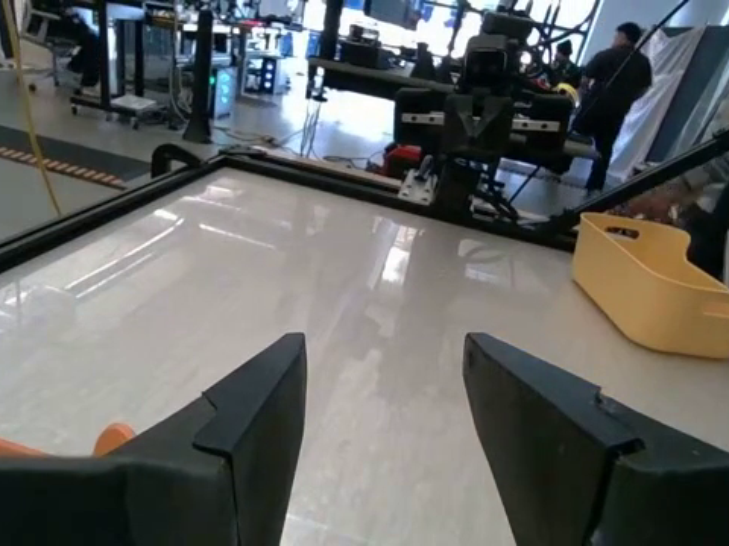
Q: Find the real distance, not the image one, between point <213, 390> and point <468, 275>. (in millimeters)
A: roughly 520 mm
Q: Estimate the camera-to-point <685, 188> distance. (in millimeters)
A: roughly 727 mm
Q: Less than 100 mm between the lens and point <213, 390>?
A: yes
